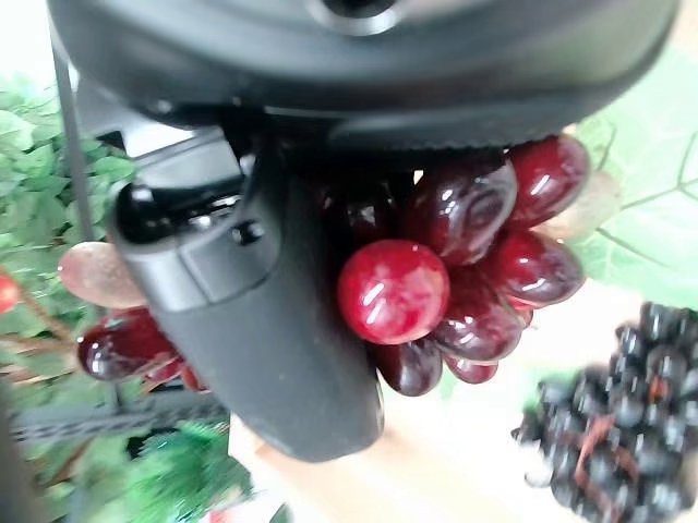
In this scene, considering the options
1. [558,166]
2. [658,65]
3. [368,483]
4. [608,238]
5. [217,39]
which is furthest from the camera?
[368,483]

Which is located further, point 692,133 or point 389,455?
point 389,455

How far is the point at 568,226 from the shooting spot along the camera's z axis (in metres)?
0.107

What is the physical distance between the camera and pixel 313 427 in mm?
79

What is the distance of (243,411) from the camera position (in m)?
0.071

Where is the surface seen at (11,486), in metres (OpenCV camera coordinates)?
(-0.130, 0.084, 0.122)

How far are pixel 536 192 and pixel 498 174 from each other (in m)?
0.020

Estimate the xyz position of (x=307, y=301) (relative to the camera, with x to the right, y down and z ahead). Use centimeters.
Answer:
(-0.8, 0.6, 6.1)

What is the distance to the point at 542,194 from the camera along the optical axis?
0.273ft

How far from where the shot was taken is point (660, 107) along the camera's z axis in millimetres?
153

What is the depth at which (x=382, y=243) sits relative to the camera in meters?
0.071

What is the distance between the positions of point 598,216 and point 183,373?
14.8cm

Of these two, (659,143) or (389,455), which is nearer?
(659,143)

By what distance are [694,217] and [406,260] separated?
207 millimetres

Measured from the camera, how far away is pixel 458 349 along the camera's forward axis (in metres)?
0.085

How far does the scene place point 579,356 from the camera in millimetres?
225

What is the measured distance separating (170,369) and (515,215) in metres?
0.119

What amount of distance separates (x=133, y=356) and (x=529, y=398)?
0.886 ft

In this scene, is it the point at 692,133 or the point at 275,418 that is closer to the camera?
the point at 275,418

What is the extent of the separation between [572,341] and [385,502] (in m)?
0.224

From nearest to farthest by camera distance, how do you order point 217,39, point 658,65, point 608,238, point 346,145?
point 217,39 → point 346,145 → point 658,65 → point 608,238

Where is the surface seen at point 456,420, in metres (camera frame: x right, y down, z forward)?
(0.102, 0.141, 0.308)

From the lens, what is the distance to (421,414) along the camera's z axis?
33.3 centimetres
